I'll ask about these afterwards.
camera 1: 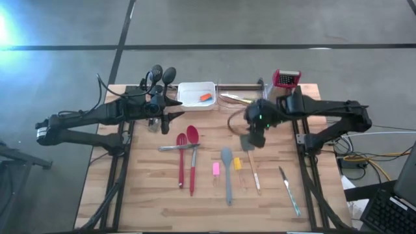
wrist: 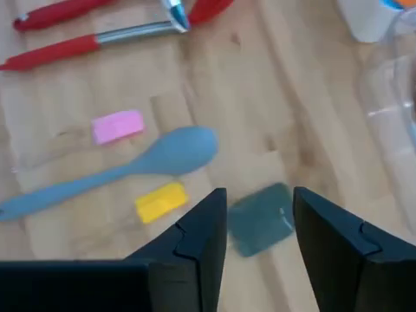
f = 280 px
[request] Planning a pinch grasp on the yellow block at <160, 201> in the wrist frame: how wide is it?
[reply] 0.03 m
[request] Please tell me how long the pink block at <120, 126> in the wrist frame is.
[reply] 0.06 m
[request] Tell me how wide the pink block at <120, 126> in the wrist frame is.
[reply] 0.03 m
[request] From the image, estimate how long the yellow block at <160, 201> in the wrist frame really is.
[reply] 0.06 m
